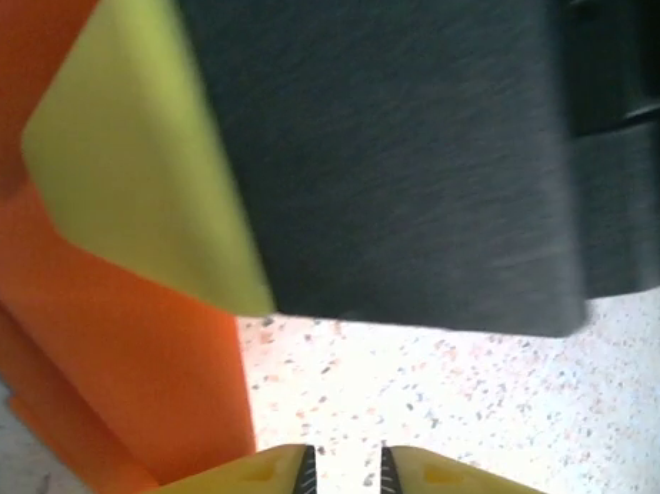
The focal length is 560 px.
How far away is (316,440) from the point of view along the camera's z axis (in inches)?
5.12

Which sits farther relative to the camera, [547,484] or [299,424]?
[547,484]

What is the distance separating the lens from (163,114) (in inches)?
2.03

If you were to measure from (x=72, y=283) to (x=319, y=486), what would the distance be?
0.075 metres

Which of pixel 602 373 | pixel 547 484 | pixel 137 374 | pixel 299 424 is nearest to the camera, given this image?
pixel 137 374

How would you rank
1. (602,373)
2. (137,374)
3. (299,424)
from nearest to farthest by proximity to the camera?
(137,374) < (299,424) < (602,373)

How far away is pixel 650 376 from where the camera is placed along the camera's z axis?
0.334 m

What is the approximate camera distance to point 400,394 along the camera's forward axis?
0.504 ft

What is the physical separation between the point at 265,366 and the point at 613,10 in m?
0.092

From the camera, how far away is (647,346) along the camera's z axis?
331 mm

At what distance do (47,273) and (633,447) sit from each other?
32.4 cm

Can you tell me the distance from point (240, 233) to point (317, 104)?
0.014 meters

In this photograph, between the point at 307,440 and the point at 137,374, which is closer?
the point at 137,374

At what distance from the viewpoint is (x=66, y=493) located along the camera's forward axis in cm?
9.0

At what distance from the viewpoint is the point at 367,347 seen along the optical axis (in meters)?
0.145

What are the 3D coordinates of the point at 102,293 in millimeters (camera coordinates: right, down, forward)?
(-39, 8, 95)

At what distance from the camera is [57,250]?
9.1 centimetres

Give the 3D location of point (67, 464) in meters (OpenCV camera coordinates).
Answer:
(-0.043, 0.036, 0.090)

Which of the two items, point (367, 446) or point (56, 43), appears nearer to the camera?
point (56, 43)

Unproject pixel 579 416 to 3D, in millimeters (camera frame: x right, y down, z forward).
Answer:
(114, 78, 248)

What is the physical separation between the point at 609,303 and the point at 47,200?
27.9 cm

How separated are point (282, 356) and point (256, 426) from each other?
0.016 metres

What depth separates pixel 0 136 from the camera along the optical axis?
85 millimetres
